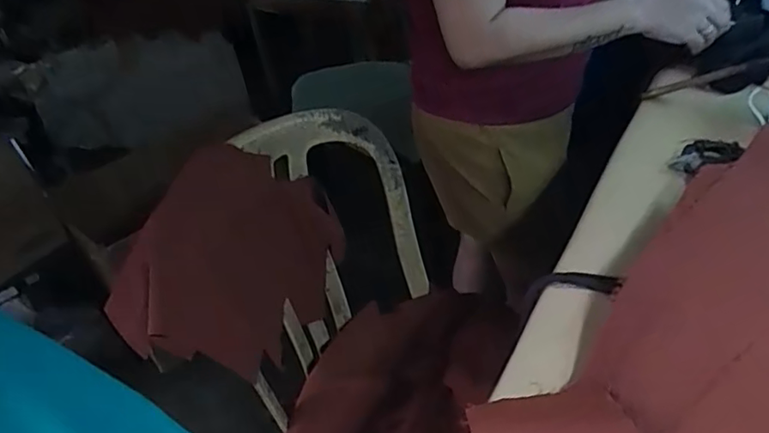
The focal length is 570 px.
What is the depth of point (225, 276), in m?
0.757
